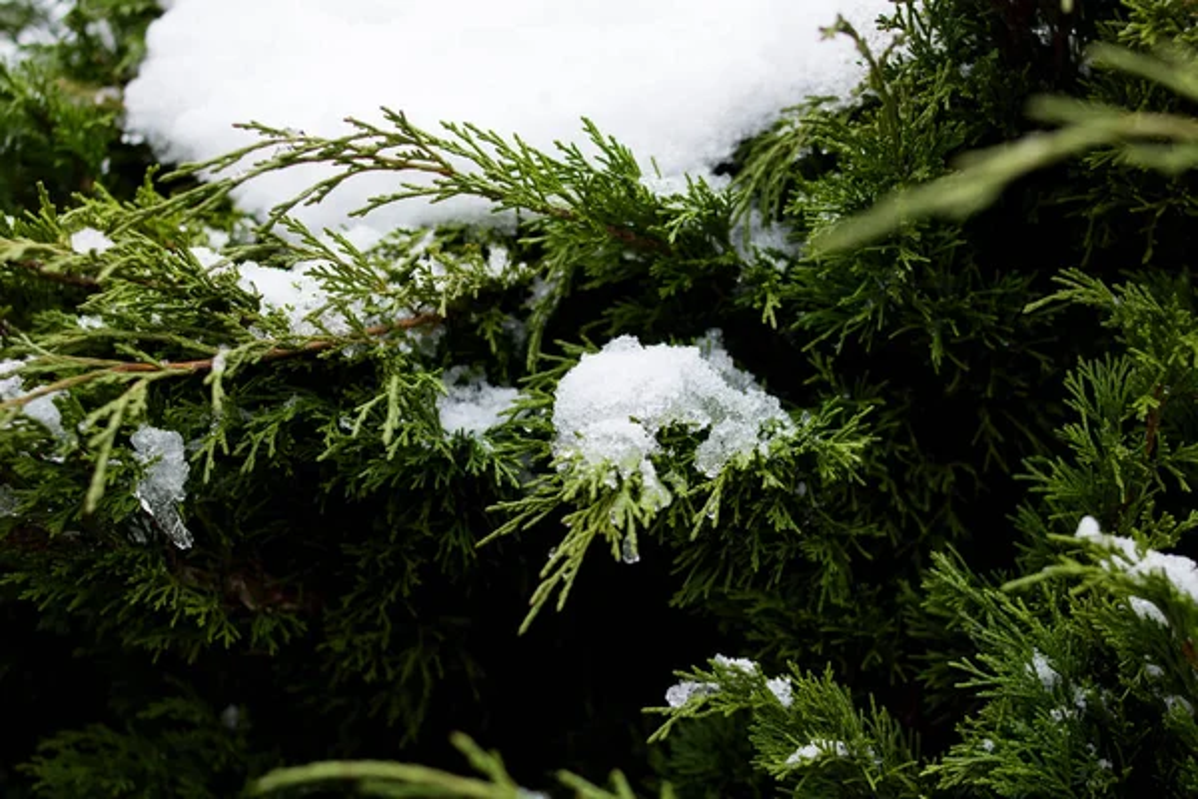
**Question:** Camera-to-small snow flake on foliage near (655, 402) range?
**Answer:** Approximately 16.6 inches.

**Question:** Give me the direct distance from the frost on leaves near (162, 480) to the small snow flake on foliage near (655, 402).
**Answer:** Approximately 6.5 inches.

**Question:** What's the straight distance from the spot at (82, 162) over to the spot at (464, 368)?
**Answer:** Approximately 8.2 inches.

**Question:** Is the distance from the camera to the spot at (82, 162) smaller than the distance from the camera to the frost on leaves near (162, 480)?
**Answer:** No.

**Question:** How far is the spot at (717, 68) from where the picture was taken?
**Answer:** Approximately 19.3 inches.

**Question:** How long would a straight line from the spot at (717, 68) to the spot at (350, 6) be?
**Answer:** Approximately 6.8 inches.

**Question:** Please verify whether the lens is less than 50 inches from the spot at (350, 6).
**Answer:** Yes.

